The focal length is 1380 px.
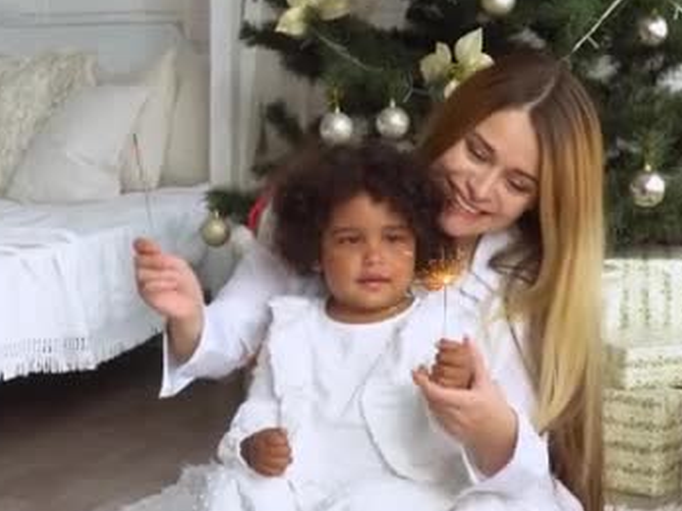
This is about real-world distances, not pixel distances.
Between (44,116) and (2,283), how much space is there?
0.84 m

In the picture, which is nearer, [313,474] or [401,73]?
[313,474]

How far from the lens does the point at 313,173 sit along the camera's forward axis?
139cm

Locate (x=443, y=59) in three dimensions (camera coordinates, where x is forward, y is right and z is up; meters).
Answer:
(2.14, 0.16, 0.30)

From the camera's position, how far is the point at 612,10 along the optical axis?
7.00ft

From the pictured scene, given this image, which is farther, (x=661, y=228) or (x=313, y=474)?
(x=661, y=228)

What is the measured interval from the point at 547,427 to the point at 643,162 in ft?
2.68

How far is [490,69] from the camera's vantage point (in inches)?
59.3

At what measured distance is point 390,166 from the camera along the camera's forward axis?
1373 mm

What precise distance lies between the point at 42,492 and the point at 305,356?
0.84 meters

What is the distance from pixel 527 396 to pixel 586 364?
0.07 meters

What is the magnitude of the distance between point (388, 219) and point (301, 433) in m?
0.23

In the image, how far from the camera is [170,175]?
9.69 feet

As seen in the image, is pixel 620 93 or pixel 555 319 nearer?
pixel 555 319

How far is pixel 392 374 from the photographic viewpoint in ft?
4.47

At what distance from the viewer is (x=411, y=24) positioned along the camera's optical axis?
2.43 m

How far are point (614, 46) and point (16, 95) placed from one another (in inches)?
53.3

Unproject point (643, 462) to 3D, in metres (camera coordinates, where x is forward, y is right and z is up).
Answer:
(2.13, 0.46, -0.32)

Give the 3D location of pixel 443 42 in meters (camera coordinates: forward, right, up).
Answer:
(2.36, 0.17, 0.36)

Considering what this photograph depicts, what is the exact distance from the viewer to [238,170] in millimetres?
2813

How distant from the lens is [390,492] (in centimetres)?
131
